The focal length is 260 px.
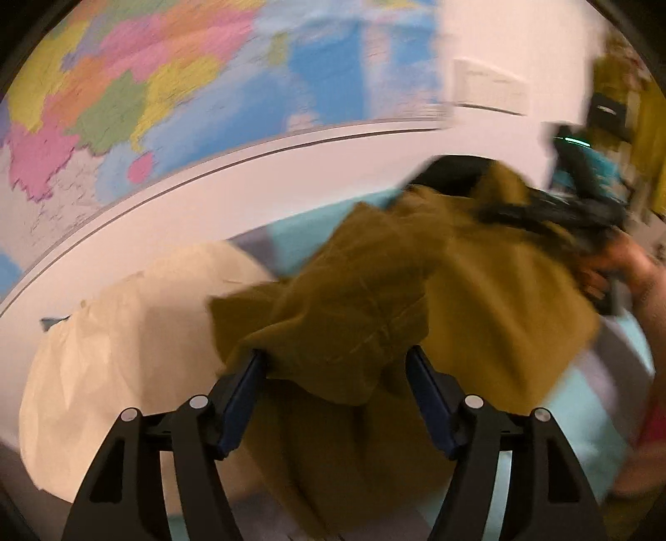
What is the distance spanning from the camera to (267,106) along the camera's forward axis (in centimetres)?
22.4

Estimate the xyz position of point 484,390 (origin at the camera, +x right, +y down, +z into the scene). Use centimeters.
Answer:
(9.2, 6.5, 12.4)

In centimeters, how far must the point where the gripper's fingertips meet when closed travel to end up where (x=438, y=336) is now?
7.6

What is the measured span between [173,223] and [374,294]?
0.267m

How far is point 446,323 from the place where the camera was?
6.45 inches

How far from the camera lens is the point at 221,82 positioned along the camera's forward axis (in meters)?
0.183

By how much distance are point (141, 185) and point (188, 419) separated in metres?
0.268

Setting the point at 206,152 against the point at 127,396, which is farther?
the point at 206,152

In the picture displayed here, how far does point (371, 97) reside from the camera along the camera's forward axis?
262 millimetres

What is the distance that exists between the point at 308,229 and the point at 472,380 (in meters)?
0.266

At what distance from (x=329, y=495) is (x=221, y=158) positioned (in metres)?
0.308

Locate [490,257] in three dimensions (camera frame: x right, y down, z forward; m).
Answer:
(0.144, -0.022, 0.200)

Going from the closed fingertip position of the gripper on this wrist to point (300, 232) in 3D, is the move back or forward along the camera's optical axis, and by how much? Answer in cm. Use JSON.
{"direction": "forward", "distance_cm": 19.9}

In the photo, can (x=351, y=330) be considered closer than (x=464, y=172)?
Yes

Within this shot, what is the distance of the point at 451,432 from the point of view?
0.211 ft

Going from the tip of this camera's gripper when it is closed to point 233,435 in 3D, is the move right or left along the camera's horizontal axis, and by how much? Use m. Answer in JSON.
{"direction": "left", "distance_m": 0.032}

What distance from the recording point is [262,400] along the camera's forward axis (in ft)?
0.415

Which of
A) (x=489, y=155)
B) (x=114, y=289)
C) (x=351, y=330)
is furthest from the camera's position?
(x=489, y=155)

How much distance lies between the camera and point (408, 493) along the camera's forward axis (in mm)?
92

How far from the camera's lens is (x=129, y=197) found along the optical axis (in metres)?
0.210

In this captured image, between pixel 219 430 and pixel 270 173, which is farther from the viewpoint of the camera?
pixel 270 173

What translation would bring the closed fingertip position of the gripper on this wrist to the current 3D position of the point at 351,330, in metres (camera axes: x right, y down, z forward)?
(0.009, -0.015, -0.028)

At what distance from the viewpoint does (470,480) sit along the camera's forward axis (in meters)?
0.041

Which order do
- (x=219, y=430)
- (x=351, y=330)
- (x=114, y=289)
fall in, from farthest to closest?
(x=114, y=289)
(x=351, y=330)
(x=219, y=430)

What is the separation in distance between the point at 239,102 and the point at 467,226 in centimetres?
27.5

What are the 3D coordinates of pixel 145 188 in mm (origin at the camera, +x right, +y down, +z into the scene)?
(-206, -104, 216)

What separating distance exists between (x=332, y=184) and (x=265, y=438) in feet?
0.978
